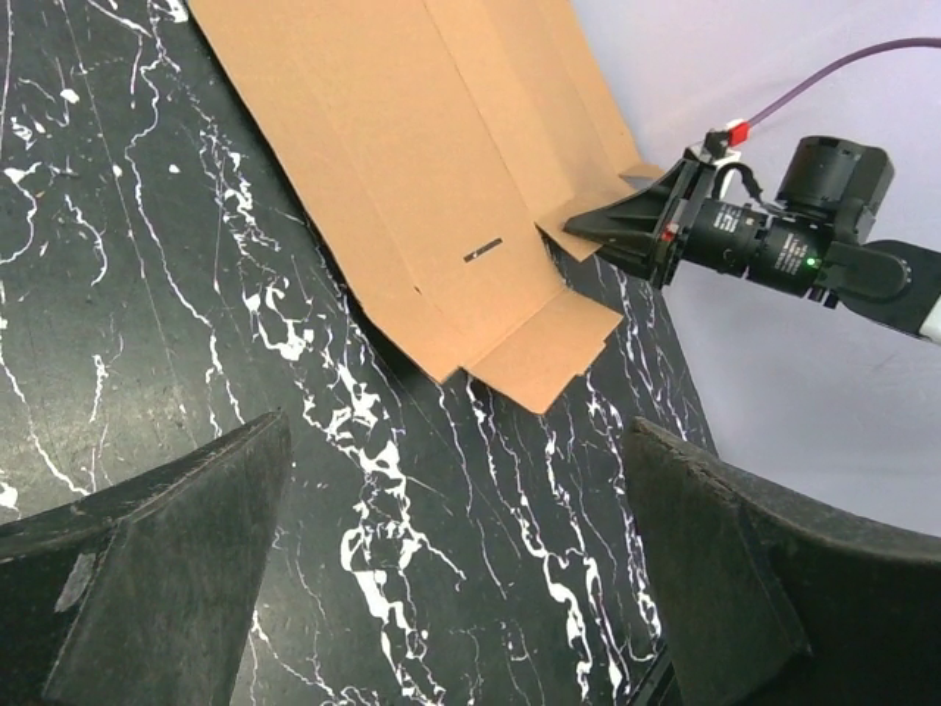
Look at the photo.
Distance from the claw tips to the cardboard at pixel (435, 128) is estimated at 35.5cm.
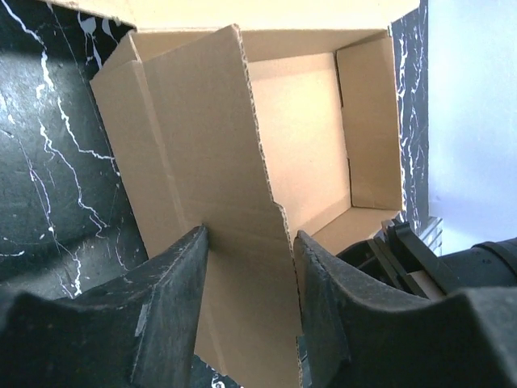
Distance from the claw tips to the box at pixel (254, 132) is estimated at 5.5cm.
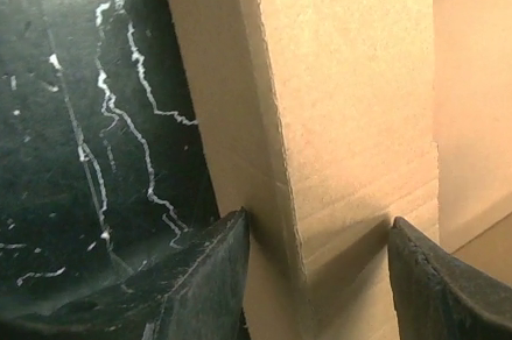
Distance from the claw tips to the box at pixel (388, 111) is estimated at 4.4cm.
